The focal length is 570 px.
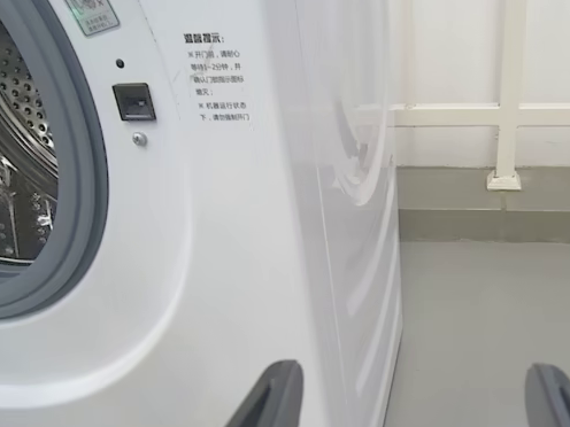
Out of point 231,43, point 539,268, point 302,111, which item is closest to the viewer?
point 231,43

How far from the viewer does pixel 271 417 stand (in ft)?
0.28

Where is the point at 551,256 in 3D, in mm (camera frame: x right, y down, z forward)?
(487, 76, 997)

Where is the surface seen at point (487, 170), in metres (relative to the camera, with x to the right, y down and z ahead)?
(0.432, -0.096, 1.203)

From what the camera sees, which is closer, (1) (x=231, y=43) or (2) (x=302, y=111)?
(1) (x=231, y=43)

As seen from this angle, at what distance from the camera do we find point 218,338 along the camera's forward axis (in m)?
0.41

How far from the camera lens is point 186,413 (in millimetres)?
452

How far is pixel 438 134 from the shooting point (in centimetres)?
120.4

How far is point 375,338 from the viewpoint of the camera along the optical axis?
0.61 m

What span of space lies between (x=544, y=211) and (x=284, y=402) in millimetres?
1059

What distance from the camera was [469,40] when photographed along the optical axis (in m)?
1.09

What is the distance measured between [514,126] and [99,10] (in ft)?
2.99

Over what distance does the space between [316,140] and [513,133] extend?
823 millimetres

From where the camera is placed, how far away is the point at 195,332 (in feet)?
1.35

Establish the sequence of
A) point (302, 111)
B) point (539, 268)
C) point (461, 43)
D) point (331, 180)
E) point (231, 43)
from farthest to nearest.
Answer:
point (461, 43) > point (539, 268) > point (331, 180) > point (302, 111) > point (231, 43)

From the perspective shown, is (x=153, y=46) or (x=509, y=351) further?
(x=509, y=351)

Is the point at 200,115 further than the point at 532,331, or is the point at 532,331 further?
the point at 532,331

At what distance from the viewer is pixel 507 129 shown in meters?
1.09

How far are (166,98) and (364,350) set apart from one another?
31.4cm

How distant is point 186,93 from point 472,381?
1.887 feet

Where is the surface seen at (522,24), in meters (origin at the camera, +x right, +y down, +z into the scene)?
(0.419, -0.339, 1.009)

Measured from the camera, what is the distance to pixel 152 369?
43.9 centimetres

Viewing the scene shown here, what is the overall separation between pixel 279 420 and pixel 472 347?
77.7 centimetres
